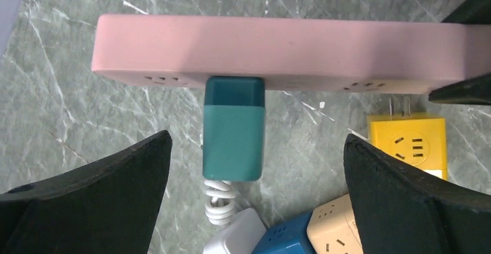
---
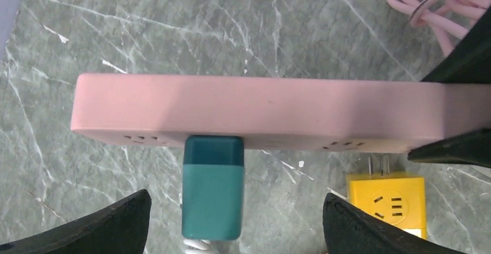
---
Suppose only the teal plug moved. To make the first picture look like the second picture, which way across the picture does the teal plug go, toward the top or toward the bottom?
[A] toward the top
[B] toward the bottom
B

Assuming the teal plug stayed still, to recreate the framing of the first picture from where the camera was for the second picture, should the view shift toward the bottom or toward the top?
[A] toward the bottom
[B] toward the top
A

